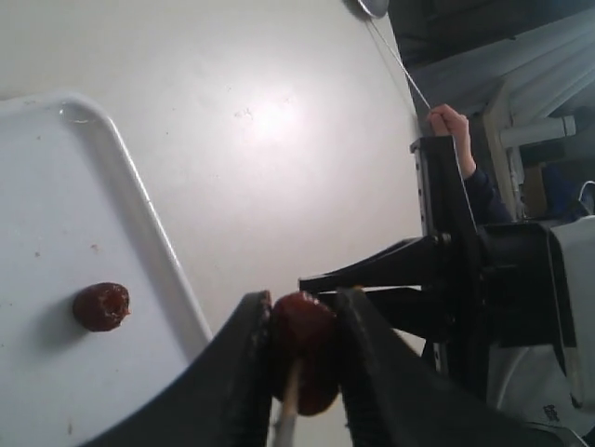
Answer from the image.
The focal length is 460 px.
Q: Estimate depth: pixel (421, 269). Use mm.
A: 220 mm
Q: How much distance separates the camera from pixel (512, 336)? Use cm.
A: 20.8 cm
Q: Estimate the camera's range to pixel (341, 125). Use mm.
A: 561 mm
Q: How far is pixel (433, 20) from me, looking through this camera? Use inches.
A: 135.6 in
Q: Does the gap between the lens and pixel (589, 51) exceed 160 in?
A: no
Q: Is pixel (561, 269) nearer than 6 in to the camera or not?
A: no
